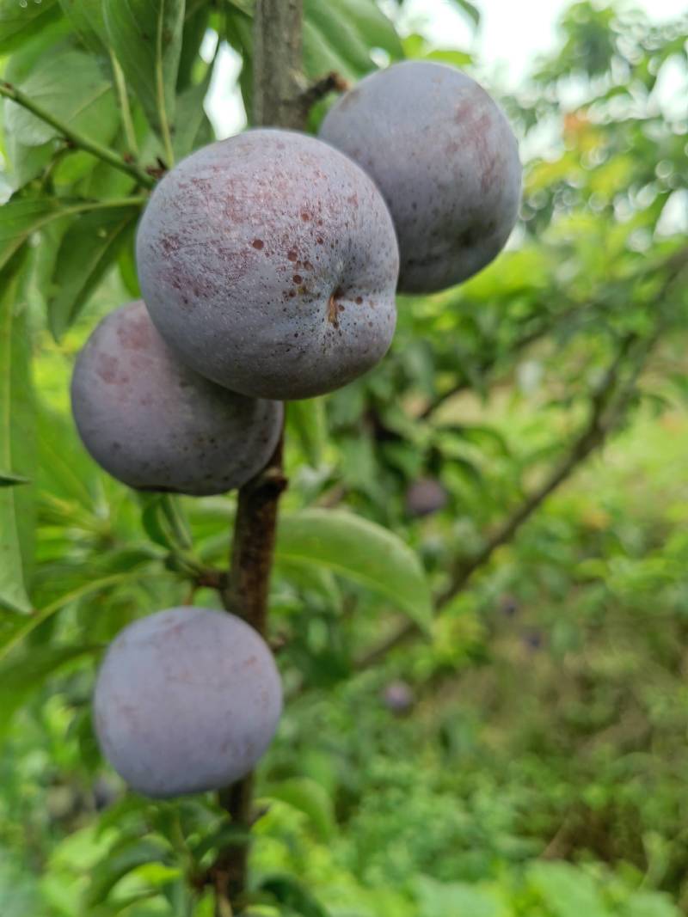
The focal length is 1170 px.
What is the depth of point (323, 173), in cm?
21.6
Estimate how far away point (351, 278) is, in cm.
22.3
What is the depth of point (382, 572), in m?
0.331
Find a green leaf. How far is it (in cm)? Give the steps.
Location: (357, 556)
Edge pixels: (282, 517), (430, 596)
Apparent span = sqrt((430 - 282)^2 + (596 - 517)^2) = 168 px
Physical span: about 4.7 cm
Depth = focal length * physical span / apparent span = 1170 * 4.7 / 168 = 32.7 cm
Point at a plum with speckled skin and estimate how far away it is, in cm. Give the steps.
Location: (271, 265)
Edge pixels: (188, 156), (355, 377)
Apparent span = sqrt((355 - 188)^2 + (377 - 156)^2) = 277 px
Physical span: about 5.1 cm
Depth = focal length * physical span / apparent span = 1170 * 5.1 / 277 = 21.5 cm
